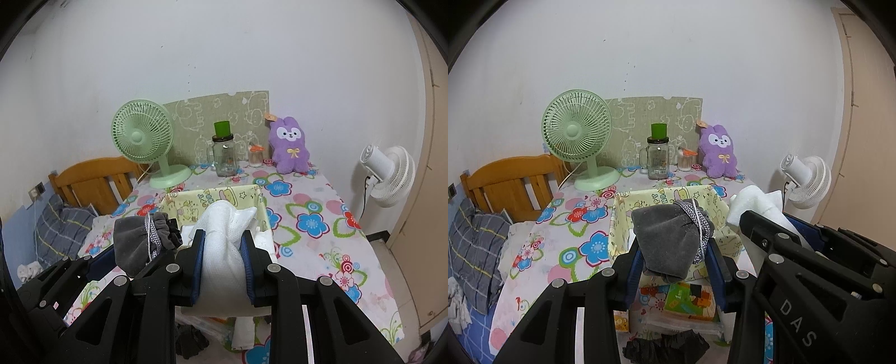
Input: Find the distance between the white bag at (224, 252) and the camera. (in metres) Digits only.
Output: 0.091
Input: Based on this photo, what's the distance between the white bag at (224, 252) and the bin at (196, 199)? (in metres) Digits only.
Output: 0.270
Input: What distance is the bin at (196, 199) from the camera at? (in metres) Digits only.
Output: 0.355
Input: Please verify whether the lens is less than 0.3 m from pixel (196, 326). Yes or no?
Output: Yes.
